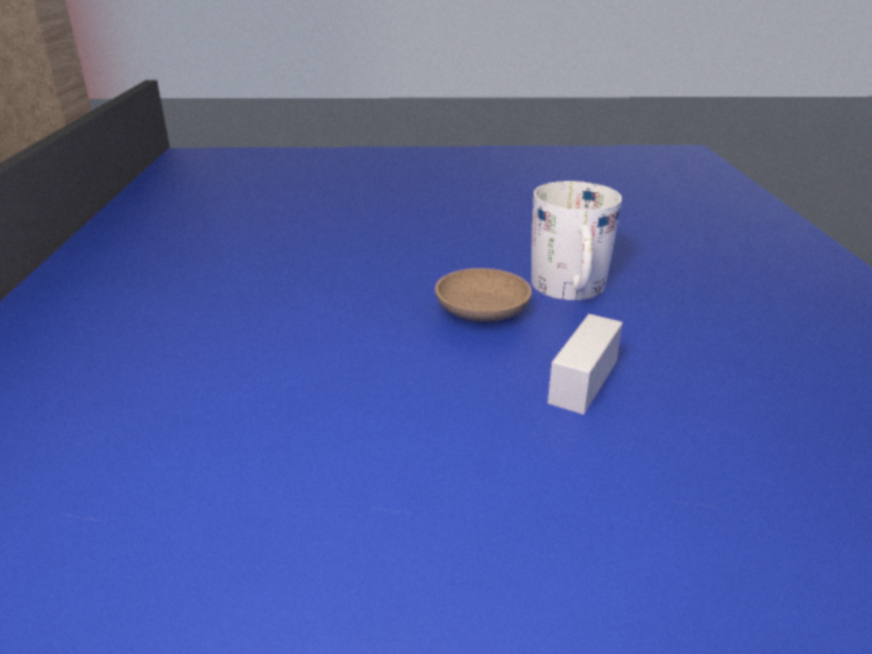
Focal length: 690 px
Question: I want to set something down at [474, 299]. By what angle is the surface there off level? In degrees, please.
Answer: about 1°

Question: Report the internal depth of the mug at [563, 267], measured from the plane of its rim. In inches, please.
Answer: about 4 in

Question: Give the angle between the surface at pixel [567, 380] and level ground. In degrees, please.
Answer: about 90°

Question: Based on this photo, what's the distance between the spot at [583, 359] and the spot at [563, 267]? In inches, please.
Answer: about 7 in

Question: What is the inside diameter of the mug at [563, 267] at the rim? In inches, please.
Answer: about 3 in

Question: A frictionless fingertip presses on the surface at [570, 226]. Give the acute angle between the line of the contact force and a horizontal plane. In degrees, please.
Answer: about 1°

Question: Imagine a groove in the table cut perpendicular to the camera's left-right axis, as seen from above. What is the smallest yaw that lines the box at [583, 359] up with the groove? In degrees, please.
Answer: about 29°

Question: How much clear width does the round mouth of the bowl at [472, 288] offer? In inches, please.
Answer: about 4 in

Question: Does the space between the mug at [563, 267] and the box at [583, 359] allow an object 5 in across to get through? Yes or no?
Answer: no

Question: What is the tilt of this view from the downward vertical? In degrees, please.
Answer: about 60°

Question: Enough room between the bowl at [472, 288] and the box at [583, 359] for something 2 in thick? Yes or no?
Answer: yes

